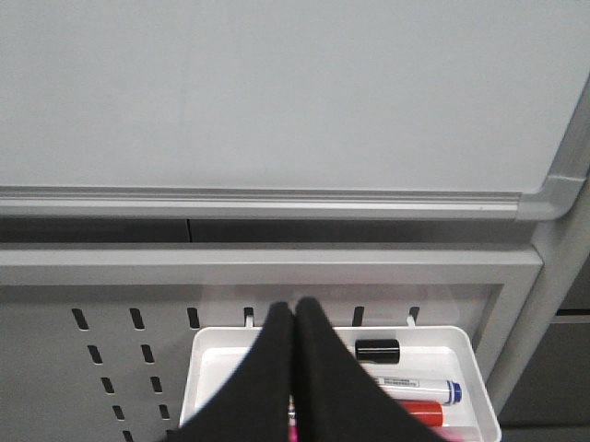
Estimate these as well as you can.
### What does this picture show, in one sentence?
A dark gripper points toward a white tray of markers hung on a slotted grey panel, below a large whiteboard-like surface.

### Length of the straight line joining the white tray at column 206, row 368 and the black cap at column 376, row 351? I need it in inches.
4.9 inches

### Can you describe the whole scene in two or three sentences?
A large, blank, pale board with a grey frame fills the upper part of the view. Below it is a grey panel with rows of slots, where a white tray hangs holding marker-like items with red, blue and black parts. A dark, blurry gripper reaches up from the bottom and covers part of the tray.

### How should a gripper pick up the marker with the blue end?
Grip gently around its barrel.

